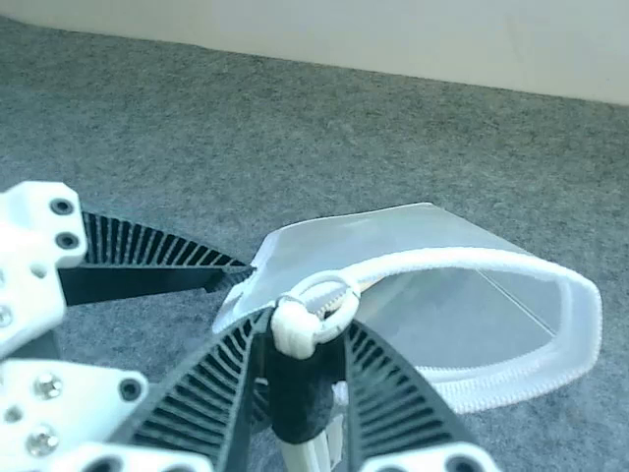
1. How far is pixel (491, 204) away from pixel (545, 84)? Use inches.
6.7 inches.
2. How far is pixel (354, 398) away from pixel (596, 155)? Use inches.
15.6 inches.
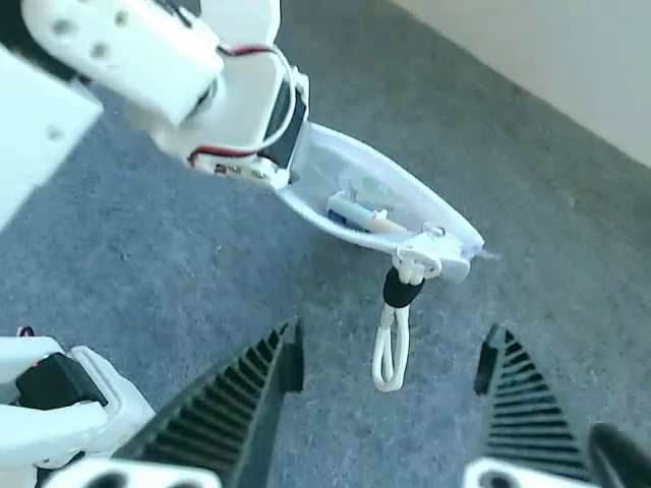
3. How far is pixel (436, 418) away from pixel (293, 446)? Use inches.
4.3 inches.
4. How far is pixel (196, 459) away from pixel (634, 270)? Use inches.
17.8 inches.
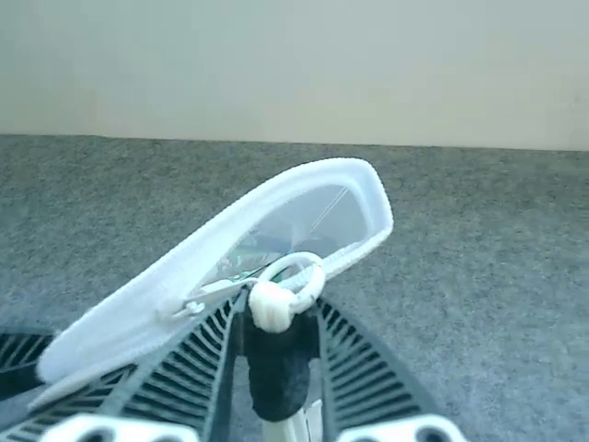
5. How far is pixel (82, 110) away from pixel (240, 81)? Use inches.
7.9 inches.
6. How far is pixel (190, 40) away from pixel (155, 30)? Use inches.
1.4 inches.
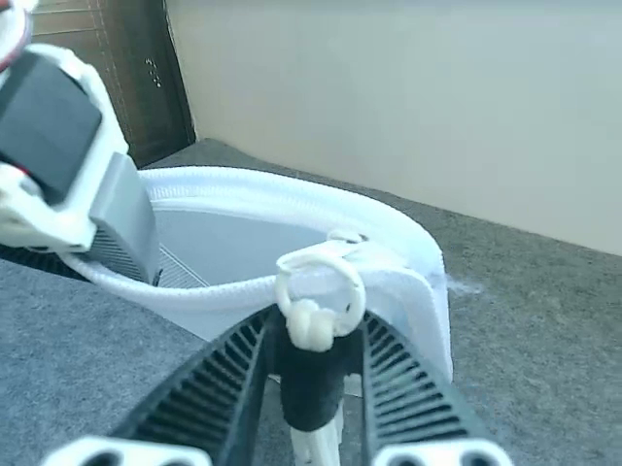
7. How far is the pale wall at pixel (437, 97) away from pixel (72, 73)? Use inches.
15.9 inches.
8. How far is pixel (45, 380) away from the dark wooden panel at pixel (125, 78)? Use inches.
19.6 inches.
